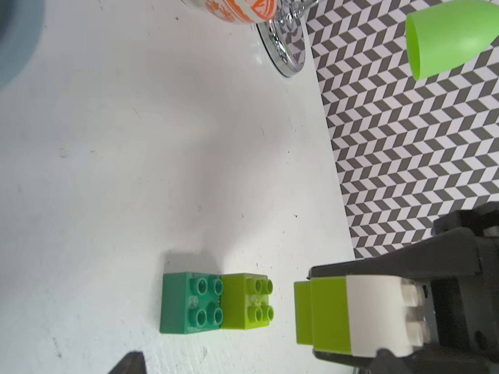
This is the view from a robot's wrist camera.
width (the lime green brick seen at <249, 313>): 3 centimeters
